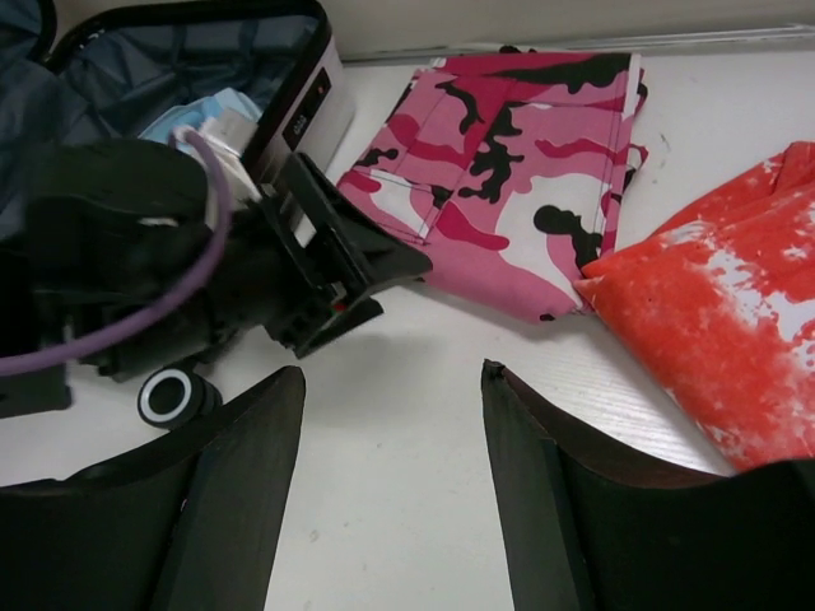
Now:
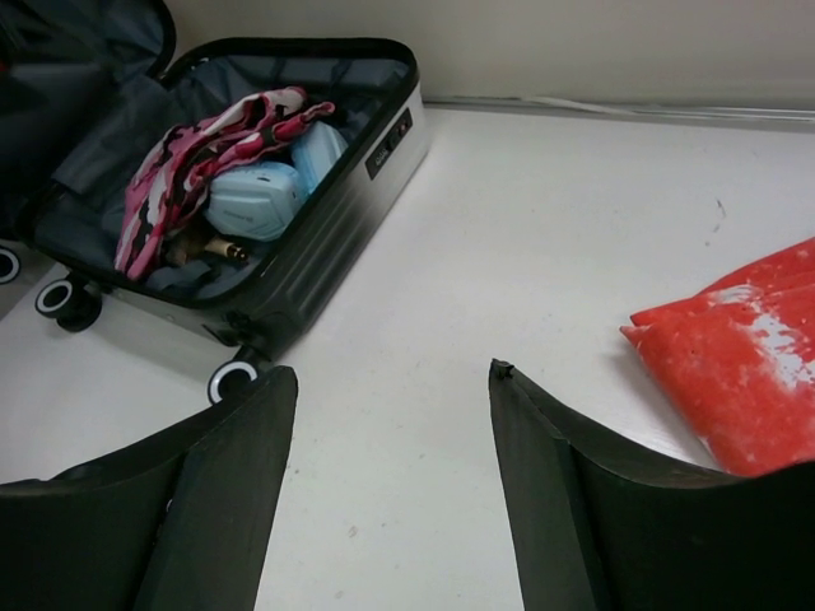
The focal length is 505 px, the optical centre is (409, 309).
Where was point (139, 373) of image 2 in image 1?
hidden
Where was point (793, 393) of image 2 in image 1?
[756, 331]
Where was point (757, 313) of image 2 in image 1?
[711, 250]
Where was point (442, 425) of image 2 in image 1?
[398, 409]
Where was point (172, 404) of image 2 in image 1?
[107, 423]
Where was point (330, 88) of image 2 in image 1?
[240, 55]
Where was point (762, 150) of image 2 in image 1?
[701, 77]
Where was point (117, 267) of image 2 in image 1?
hidden
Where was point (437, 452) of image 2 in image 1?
[395, 439]
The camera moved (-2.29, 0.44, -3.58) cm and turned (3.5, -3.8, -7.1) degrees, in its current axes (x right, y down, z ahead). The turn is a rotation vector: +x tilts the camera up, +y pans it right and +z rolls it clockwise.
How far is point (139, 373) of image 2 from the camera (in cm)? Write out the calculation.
Same point in image 1: hidden, so can't triangulate
Estimated depth ~ 57.5 cm
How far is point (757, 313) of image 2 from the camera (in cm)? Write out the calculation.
Same point in image 1: (711, 250)
Lens distortion: small
Corrected for the turn = (711, 250) rotated by (-3.5, 3.8, 7.1) degrees = (761, 320)
Parallax in y = 320 - 313 = 7 px, too small to triangulate
Estimated depth ~ 37.8 cm
